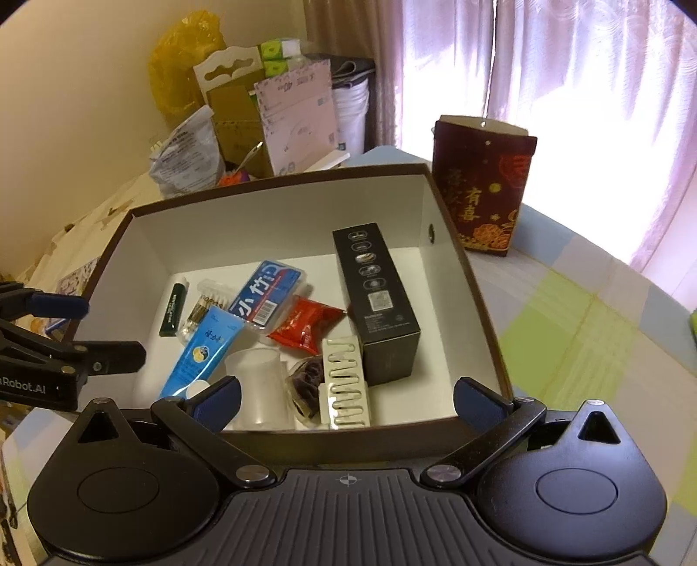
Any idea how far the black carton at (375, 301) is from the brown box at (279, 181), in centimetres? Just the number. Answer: 16.3
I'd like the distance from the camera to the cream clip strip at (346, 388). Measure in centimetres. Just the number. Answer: 23.0
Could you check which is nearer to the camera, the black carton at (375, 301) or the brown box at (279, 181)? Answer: black carton
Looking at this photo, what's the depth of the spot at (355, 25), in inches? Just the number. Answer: 45.9
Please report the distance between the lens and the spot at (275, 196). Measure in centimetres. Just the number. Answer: 32.3
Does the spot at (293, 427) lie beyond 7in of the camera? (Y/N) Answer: Y
